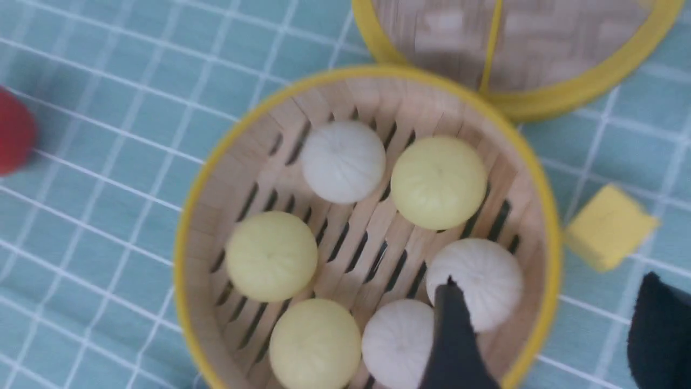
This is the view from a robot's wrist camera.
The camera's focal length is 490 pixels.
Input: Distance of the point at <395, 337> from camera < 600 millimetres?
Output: yep
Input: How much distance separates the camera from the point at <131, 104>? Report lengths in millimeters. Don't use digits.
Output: four hundred sixteen millimetres
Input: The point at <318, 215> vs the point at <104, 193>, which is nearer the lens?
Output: the point at <318, 215>
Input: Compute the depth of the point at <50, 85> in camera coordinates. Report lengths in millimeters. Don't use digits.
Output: four hundred forty-two millimetres
